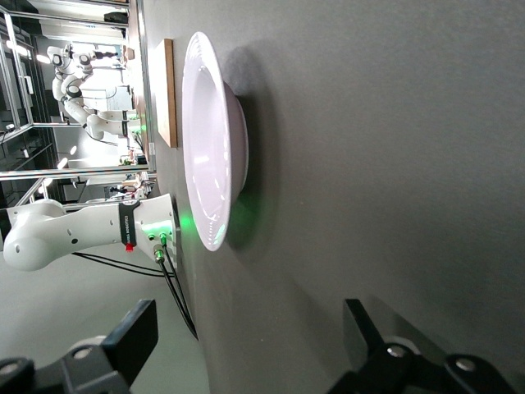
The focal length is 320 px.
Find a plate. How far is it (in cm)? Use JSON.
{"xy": [214, 125], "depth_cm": 36.7}
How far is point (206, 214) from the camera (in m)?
0.37
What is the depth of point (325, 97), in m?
0.18
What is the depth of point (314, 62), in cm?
18.5
